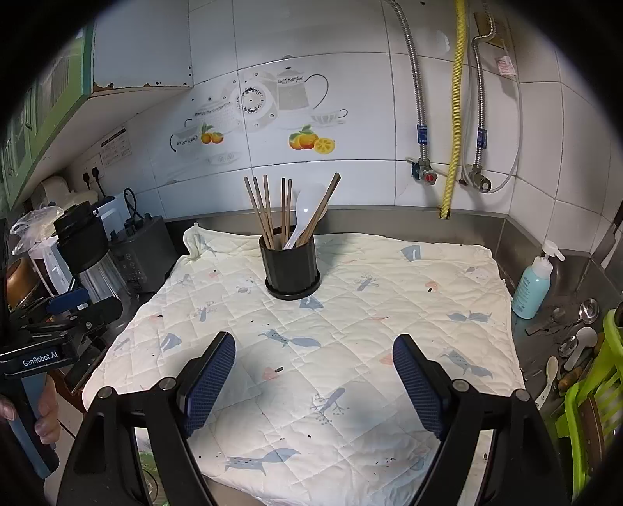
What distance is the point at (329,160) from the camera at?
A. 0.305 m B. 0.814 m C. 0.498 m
C.

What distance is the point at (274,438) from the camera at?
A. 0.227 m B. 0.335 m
A.

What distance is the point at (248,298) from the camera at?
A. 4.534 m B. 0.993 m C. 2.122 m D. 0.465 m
D.

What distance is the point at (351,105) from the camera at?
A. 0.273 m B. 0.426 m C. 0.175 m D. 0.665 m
B.

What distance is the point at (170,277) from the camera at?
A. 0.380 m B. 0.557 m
B.

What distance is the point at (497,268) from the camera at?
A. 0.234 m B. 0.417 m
B.

